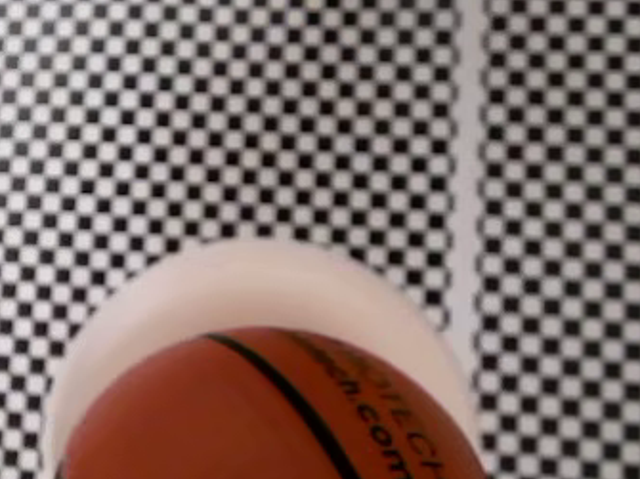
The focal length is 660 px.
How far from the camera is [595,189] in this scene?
0.848ft

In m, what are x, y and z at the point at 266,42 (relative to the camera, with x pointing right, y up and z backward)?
(-0.021, 0.076, -0.259)

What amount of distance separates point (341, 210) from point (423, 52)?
68 millimetres

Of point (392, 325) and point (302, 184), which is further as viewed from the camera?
point (302, 184)

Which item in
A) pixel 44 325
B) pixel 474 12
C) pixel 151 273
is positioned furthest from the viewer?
pixel 474 12

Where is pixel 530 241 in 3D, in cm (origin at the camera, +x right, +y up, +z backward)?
(7.4, -0.1, -25.4)

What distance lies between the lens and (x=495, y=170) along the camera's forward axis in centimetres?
25.7

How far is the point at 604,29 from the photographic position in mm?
268

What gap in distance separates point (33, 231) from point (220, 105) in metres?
0.087

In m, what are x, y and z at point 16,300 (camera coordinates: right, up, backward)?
(-0.115, -0.023, -0.238)

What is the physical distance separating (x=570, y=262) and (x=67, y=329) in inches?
7.23

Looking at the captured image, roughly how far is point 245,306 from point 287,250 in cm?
1.6

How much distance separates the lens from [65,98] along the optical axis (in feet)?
0.817

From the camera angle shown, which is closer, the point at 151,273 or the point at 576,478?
the point at 151,273

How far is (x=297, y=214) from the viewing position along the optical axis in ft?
0.820

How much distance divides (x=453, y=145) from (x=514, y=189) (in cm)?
2.7

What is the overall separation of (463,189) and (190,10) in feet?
0.410

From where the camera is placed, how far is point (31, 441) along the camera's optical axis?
23.2 cm

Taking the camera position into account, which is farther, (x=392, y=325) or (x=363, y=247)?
(x=363, y=247)

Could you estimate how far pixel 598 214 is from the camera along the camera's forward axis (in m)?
0.257

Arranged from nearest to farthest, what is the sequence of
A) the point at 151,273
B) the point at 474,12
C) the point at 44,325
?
the point at 151,273
the point at 44,325
the point at 474,12

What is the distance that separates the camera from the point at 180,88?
0.253 meters

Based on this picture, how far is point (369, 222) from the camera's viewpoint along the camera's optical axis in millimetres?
251
